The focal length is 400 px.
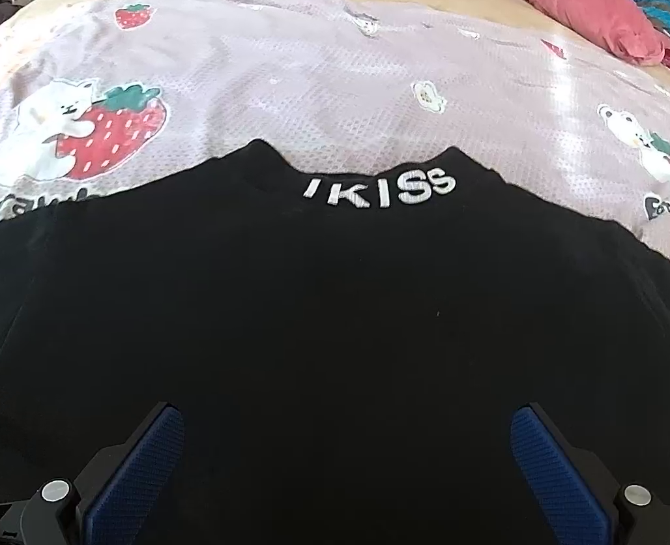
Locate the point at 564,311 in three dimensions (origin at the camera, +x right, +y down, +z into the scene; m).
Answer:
(0.121, 0.019, 0.187)

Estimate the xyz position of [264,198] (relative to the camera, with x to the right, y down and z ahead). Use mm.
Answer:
(-38, -40, 212)

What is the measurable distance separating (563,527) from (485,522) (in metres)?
0.065

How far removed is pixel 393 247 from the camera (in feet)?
0.671

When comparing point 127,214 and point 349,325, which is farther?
point 127,214

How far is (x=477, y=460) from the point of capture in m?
0.137

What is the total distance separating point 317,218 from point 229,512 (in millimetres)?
146

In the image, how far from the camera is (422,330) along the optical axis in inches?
6.85

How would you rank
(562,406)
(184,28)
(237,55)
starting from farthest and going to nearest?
(184,28) → (237,55) → (562,406)

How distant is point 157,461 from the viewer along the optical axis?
0.297 ft

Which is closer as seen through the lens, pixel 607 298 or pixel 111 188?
pixel 607 298

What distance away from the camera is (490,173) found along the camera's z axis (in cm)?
24.2

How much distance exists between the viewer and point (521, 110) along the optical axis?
0.325m

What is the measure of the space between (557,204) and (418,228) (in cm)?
11.5

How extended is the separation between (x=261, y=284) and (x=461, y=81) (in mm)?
290

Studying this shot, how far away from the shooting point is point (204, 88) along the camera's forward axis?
0.294 m

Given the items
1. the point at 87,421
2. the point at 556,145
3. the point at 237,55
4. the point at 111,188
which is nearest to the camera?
the point at 87,421

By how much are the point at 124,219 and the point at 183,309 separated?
0.233 feet

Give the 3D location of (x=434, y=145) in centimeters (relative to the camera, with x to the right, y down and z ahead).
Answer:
(7.0, -9.1, 27.0)

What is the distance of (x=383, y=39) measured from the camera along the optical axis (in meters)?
0.387

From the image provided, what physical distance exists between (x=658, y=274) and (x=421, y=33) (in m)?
0.374

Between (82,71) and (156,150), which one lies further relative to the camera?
(82,71)

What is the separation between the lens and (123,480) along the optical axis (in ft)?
0.237
